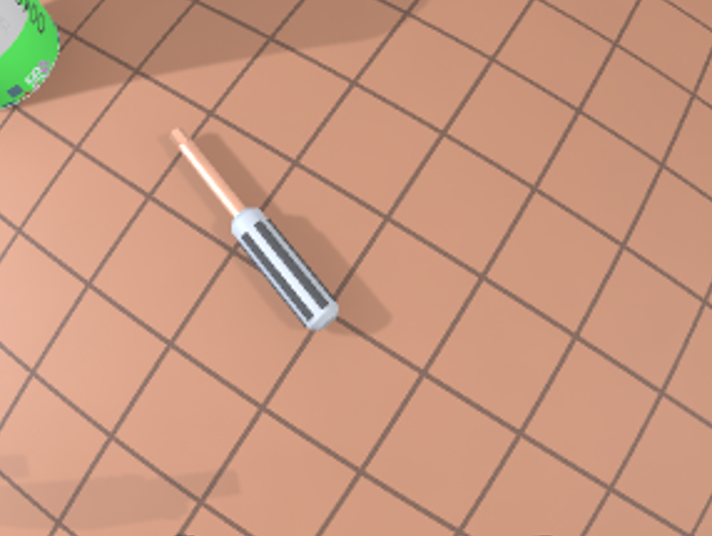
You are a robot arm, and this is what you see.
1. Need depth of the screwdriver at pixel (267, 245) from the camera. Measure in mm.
The depth is 280 mm.
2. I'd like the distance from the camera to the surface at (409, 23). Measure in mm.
Roughly 325 mm.
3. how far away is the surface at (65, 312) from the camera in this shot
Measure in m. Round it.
Maybe 0.29 m.
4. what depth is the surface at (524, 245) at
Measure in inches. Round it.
12 in.
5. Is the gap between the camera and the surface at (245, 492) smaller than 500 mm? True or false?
True
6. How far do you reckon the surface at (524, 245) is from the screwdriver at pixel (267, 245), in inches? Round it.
Best guess: 5 in.
